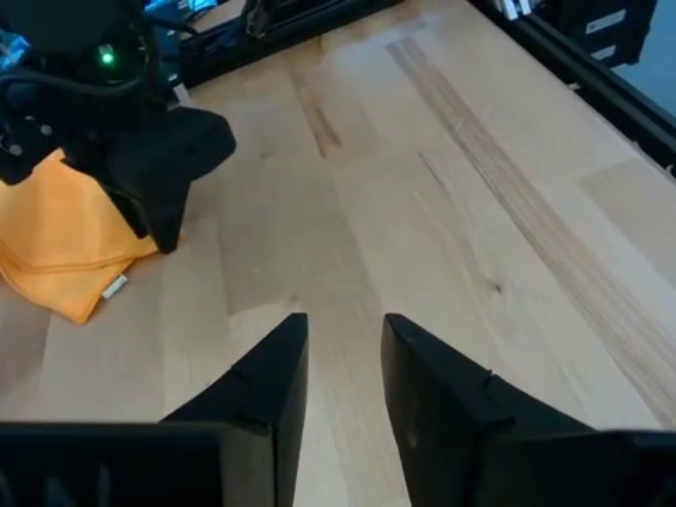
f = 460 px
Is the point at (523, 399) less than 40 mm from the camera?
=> No
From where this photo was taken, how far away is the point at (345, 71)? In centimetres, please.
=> Around 45.3 cm
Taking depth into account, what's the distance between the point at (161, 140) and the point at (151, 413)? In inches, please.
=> Around 6.5 in
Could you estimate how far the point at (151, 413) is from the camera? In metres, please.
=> Around 0.272 m
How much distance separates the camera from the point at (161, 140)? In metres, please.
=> Around 0.251 m
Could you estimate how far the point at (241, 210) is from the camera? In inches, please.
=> Around 14.4 in
